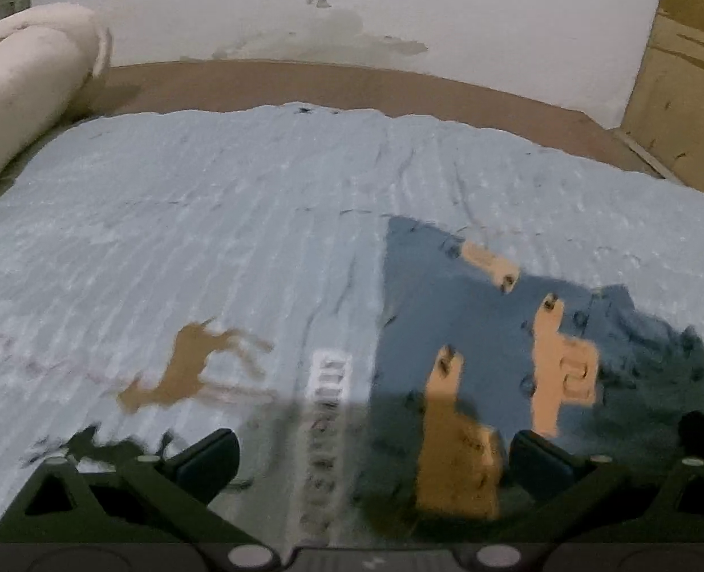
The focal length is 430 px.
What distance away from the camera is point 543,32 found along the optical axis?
3.638 feet

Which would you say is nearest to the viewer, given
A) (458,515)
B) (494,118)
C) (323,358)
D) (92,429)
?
(458,515)

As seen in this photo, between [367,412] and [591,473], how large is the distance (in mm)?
131

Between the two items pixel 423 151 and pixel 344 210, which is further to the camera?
pixel 423 151

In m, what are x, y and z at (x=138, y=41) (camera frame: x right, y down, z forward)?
(-0.774, -0.901, 1.205)

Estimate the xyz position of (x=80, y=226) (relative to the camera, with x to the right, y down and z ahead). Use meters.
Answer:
(-0.255, -0.062, 0.336)

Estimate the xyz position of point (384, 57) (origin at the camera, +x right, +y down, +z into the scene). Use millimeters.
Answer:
(95, -754, 1244)

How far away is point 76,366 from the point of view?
21.0cm

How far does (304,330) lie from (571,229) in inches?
11.86

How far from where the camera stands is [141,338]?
0.765 feet

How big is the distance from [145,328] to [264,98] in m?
0.748

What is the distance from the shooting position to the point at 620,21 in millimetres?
1016

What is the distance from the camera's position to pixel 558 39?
1115 millimetres

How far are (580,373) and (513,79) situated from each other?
134.2cm

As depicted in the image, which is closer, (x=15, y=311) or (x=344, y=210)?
(x=15, y=311)

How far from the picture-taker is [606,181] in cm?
51.1

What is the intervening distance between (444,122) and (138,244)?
1.521 feet

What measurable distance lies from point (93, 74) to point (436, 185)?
2.416 feet

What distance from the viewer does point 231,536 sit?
0.063 metres

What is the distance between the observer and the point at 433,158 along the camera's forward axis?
483 mm

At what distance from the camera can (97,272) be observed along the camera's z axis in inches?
11.14

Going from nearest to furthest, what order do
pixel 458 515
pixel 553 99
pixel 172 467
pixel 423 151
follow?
pixel 172 467, pixel 458 515, pixel 423 151, pixel 553 99

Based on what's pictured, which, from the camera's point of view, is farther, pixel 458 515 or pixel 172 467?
pixel 458 515
